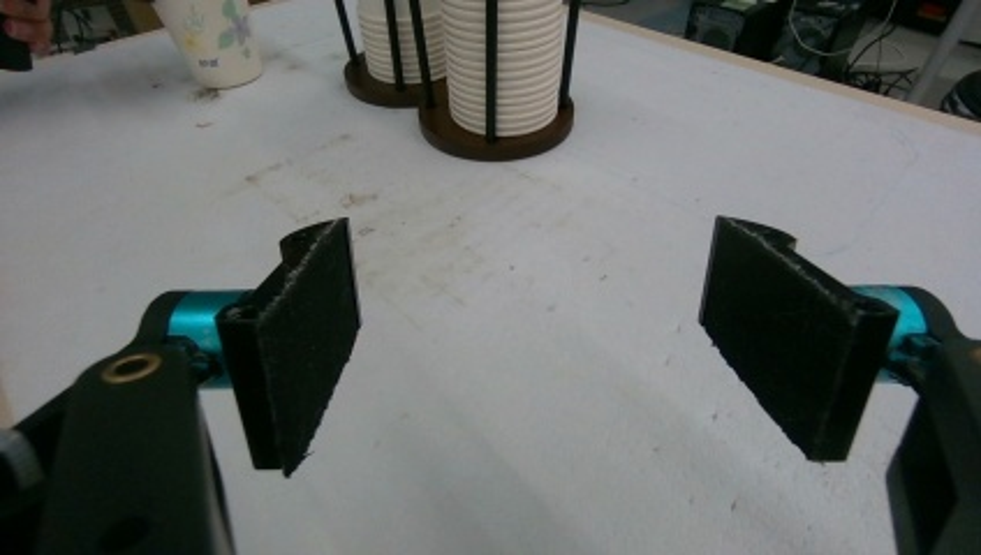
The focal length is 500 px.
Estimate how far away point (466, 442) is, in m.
0.18
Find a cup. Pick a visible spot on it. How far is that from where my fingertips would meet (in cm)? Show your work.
Where the fingertips would meet: pixel (529, 306), depth ≈ 11.2 cm
Cup: pixel (214, 40), depth ≈ 38.2 cm
Forward = object depth - fingertip depth = 38.2 - 11.2 = 27.0 cm
Right of the fingertips ≈ -22.0 cm
Down from the fingertips ≈ -18.8 cm
Distance = sqrt(forward^2 + right^2 + down^2) = sqrt(27.0^2 + (-22.0)^2 + (-18.8)^2) = 39.6 cm
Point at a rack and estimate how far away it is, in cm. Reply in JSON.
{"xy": [496, 149], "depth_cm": 31.2}
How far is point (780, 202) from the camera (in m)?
0.28
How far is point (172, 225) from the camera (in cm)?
28.1
